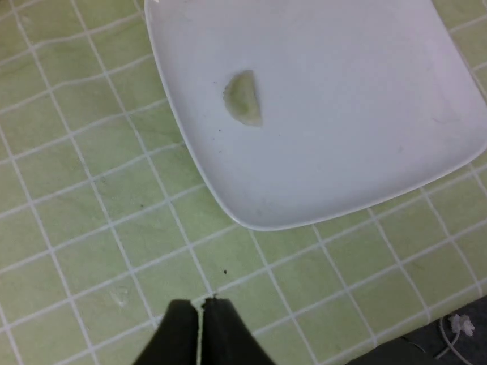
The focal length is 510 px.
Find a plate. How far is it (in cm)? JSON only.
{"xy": [377, 120], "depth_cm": 42.0}
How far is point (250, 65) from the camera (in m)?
0.423
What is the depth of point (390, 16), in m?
0.442
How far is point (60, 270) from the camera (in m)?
0.379
